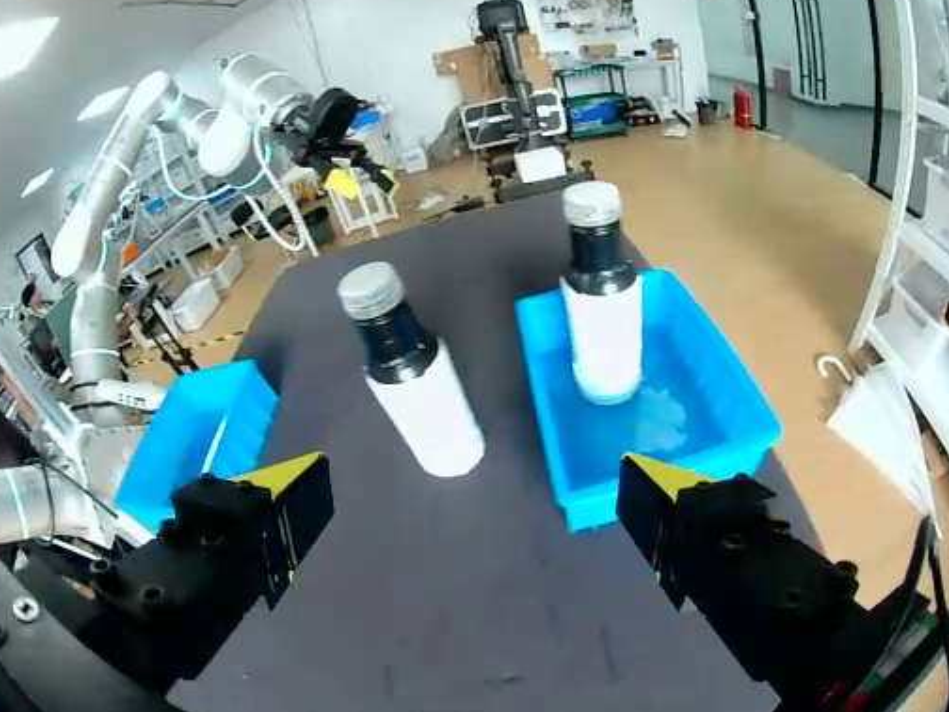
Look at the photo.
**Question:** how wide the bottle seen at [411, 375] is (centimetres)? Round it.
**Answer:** about 6 cm

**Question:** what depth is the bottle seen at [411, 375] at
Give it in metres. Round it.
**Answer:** about 0.27 m

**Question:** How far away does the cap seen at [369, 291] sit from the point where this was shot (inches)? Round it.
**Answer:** about 9 in

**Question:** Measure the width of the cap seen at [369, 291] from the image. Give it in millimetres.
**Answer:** about 40 mm

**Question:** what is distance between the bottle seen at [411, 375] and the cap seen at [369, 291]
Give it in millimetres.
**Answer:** about 67 mm

